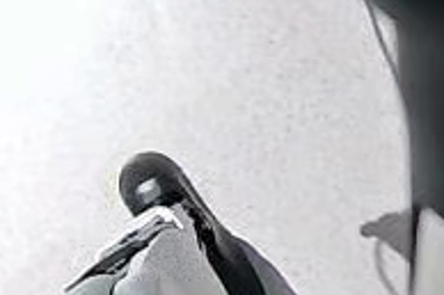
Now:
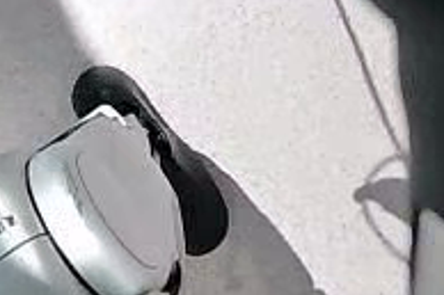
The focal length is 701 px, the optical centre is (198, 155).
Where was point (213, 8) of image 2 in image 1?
[258, 97]
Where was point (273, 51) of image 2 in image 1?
[315, 141]
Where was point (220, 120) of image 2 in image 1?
[262, 206]
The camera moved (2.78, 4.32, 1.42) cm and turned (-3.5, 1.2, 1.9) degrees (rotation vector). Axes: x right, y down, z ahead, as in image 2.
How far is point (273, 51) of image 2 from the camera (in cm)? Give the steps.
Match in image 1: (315, 141)
Lens distortion: small
Corrected for the turn = (315, 141) rotated by (3.5, -1.2, -1.9) degrees = (299, 95)
Parallax in y = 95 − 51 = 44 px
Pixels from centre = 95 − 155 = -60 px
Depth = (focal length × move down − pixels from centre × move ahead) ÷ parallax = (701 × 4.32 − (-60) × 1.42) ÷ 44 = (3028.32 − (-85.2)) ÷ 44 = 3113.52 ÷ 44 = 70.8 cm
